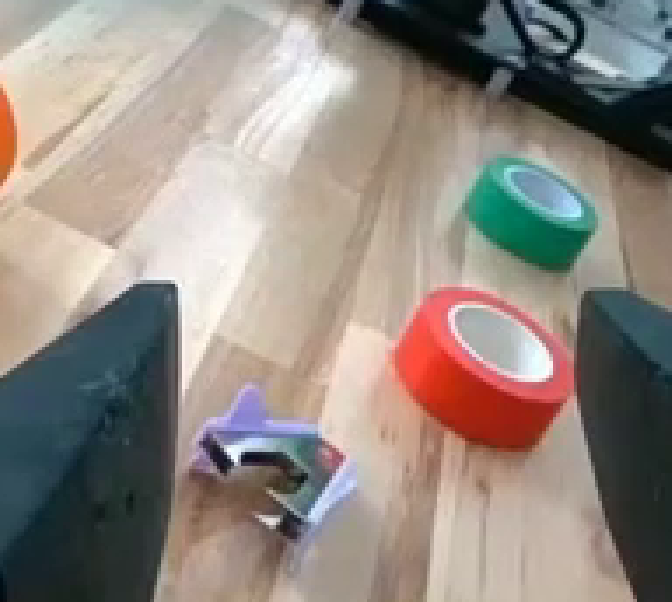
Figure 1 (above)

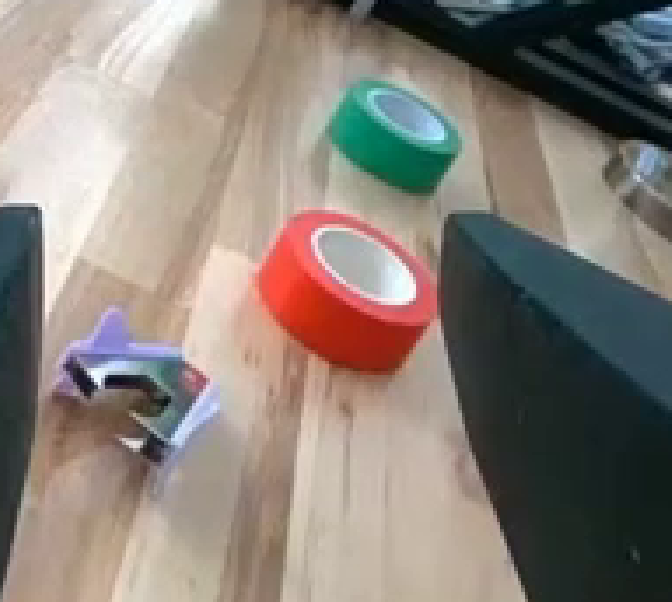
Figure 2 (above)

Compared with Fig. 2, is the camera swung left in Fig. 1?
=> yes
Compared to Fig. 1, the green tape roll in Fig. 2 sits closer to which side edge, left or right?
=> left
